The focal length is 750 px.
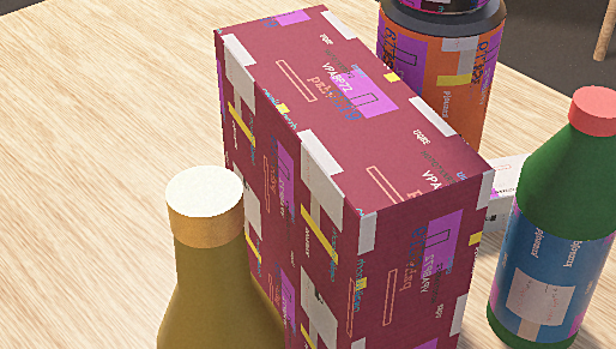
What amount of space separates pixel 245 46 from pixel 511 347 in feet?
0.934

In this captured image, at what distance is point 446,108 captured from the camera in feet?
1.289

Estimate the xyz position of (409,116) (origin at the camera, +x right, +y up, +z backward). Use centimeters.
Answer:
(4.7, 2.6, -34.1)

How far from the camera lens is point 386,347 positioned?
1.189ft

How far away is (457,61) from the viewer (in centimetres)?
37.4

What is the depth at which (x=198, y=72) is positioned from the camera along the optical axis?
766 mm

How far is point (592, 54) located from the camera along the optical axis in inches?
76.25

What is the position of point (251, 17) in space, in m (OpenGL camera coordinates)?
(-0.065, 0.179, -0.851)

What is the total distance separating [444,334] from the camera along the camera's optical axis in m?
0.382

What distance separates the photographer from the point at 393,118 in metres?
0.340

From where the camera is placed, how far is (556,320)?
1.586 feet

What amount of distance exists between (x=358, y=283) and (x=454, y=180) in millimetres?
60

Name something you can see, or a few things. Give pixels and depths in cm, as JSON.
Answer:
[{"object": "bottle", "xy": [561, 228], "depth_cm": 43.1}]
